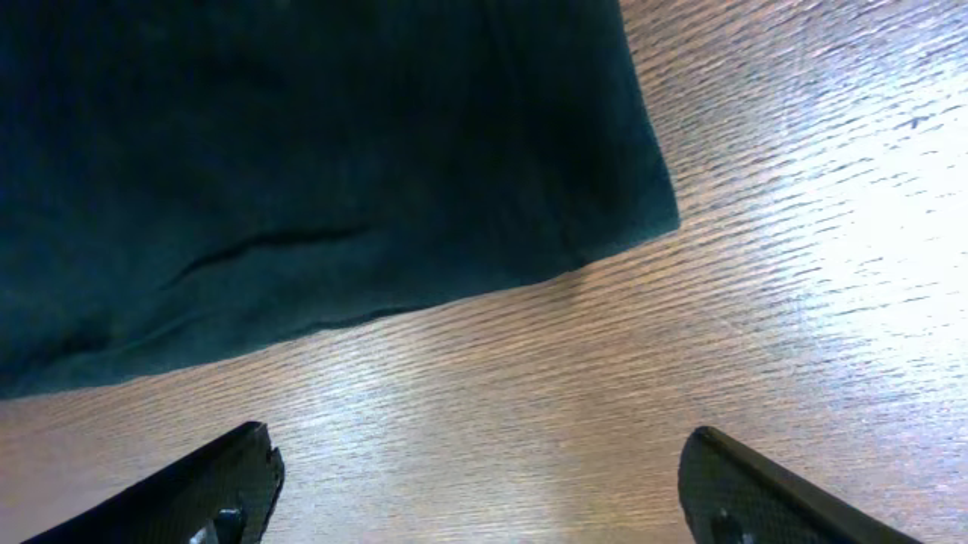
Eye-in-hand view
Before grasping, in my camera's picture, do I need to go up or down to point straight at the black fabric located at column 297, row 166?
Up, as the camera sees it.
How far forward of the tool tip is the black fabric located at column 297, row 166, along the tool axis?
The black fabric located at column 297, row 166: 4.7 cm.
Tell me the sideways distance I'd have to cover to line up with the black fabric located at column 297, row 166.
Around 4.5 cm to the left.
